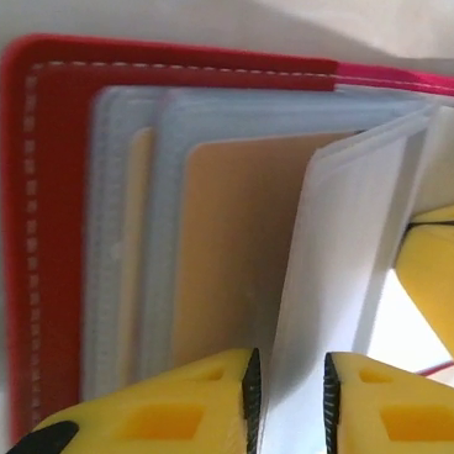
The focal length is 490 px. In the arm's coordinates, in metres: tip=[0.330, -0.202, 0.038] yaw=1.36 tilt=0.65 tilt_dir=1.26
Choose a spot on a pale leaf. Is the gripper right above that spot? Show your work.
Pale leaf: at (334, 254)
Where the gripper would land: (282, 361)
Offset right in the picture ≈ 0.017 m
Offset up in the picture ≈ 0.017 m
Picture right, in the arm's axes = (cos(yaw), sin(yaw)) = (cos(1.36), sin(1.36)) = (0.209, 0.978)
Picture up, in the arm's axes = (-sin(yaw), cos(yaw)) = (-0.978, 0.209)
Move = offset right × picture right + offset up × picture up = 0.017 × (0.209, 0.978) + 0.017 × (-0.978, 0.209) = (-0.013, 0.020) m
New position = tip + move = (0.330, -0.202) + (-0.013, 0.020) = (0.317, -0.182) m
Length of the move = √((-0.013)² + 0.020²) = 0.024 m
Lined up (within 0.02 m)? 0.024 ≥ 0.02, so no
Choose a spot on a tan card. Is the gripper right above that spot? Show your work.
Tan card: at (237, 254)
Where the gripper would land: (282, 361)
Offset right in the picture ≈ -0.004 m
Offset up in the picture ≈ 0.024 m
Picture right, in the arm's axes = (cos(yaw), sin(yaw)) = (cos(1.36), sin(1.36)) = (0.209, 0.978)
Picture up, in the arm's axes = (-sin(yaw), cos(yaw)) = (-0.978, 0.209)
Move = offset right × picture right + offset up × picture up = -0.004 × (0.209, 0.978) + 0.024 × (-0.978, 0.209) = (-0.024, 0.001) m
New position = tip + move = (0.330, -0.202) + (-0.024, 0.001) = (0.306, -0.201) m
Length of the move = √((-0.024)² + 0.001²) = 0.024 m
Lined up (within 0.02 m)? 0.024 ≥ 0.02, so no
